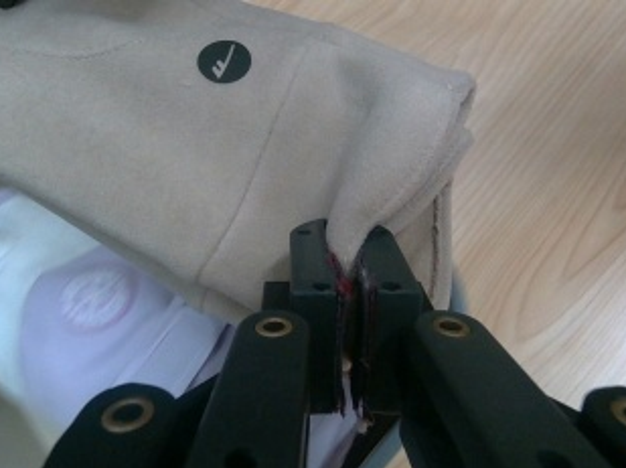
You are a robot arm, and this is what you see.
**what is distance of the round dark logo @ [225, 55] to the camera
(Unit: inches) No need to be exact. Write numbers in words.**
five inches

